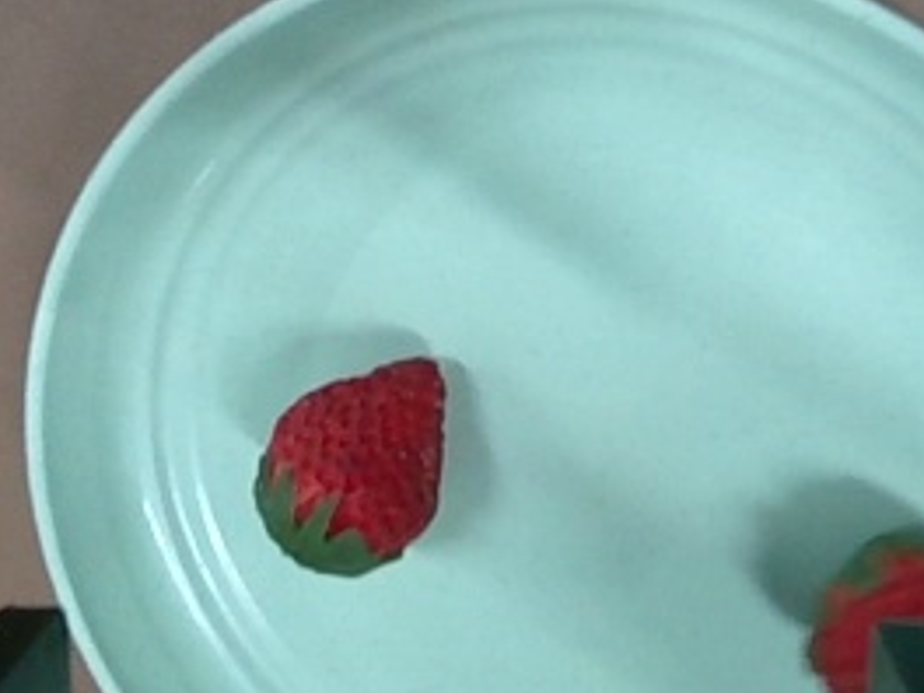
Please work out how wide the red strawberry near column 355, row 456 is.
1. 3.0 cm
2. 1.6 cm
1
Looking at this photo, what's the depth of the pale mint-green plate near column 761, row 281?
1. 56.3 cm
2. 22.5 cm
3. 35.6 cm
2
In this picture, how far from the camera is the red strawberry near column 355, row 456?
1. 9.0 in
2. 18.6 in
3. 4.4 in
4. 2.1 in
1
